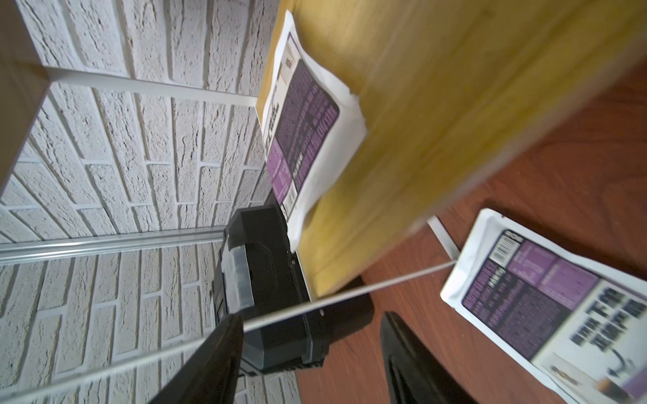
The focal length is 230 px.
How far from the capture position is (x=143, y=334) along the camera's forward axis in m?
0.56

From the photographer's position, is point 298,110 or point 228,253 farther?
point 228,253

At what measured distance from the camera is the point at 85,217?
52.4 cm

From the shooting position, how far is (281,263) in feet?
0.99

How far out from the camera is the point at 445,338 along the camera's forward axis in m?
0.23

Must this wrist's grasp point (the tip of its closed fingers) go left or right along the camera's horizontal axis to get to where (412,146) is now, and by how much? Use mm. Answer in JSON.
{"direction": "right", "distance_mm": 34}

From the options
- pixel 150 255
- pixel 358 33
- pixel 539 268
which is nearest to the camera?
pixel 358 33

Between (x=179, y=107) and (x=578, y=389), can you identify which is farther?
(x=179, y=107)

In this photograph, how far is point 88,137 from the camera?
36.6cm

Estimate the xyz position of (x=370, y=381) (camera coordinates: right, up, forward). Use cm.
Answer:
(8.4, -24.9, 32.9)

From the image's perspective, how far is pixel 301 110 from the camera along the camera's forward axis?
134 millimetres

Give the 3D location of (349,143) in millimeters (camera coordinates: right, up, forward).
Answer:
(17, 23, 103)

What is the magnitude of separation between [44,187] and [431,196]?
0.64m

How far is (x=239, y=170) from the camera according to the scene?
0.54 metres

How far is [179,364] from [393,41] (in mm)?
733

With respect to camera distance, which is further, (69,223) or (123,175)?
(69,223)

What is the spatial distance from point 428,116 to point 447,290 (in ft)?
0.68

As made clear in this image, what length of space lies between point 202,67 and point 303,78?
27.4 cm

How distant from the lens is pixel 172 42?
29.2 centimetres

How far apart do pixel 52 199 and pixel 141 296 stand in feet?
0.94

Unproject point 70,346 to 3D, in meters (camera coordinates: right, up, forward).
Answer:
(-0.531, -0.305, 0.496)

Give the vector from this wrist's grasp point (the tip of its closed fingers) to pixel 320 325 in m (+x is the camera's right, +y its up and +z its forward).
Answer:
(0.009, -0.092, 0.177)

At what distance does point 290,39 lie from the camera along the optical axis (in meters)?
0.15

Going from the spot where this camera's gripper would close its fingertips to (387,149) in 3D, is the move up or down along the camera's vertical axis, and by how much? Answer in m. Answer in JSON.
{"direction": "up", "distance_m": 0.068}

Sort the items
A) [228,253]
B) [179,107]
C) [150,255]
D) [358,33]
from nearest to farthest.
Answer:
[358,33], [228,253], [179,107], [150,255]

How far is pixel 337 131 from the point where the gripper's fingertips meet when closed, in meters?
0.08

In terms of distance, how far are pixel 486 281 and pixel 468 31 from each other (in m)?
0.20
